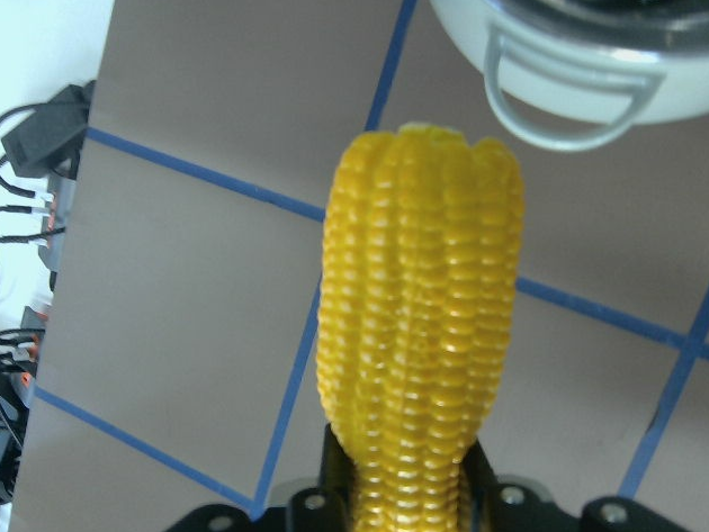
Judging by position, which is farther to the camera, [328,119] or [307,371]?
[307,371]

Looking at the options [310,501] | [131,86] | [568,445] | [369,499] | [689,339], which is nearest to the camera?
[310,501]

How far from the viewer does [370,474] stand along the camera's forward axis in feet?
0.459

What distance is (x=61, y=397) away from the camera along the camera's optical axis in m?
0.448

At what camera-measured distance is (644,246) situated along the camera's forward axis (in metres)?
0.315

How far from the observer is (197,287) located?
0.400m

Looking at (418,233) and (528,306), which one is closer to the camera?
(418,233)

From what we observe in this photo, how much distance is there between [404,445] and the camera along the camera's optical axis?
13.6 centimetres

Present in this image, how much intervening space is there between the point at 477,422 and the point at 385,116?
25.3 cm

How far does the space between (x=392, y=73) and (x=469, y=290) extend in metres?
0.252

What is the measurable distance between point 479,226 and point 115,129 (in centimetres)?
36.3

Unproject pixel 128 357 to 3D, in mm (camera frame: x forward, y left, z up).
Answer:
(424, 183, -74)

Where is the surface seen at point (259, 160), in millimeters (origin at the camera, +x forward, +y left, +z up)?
(375, 68, 76)

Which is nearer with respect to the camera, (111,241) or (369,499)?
(369,499)

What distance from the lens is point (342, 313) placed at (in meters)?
0.139

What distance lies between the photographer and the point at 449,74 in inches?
13.15

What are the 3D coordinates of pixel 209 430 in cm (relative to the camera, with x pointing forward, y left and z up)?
(41.2, 11.4, -13.0)

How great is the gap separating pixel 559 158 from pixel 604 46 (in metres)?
0.111

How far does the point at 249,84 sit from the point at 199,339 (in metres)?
0.194

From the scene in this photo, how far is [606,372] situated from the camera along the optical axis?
0.329m

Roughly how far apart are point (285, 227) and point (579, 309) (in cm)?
20.5

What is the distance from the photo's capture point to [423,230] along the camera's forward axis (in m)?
0.128

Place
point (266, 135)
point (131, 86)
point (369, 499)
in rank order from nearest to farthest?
point (369, 499), point (266, 135), point (131, 86)
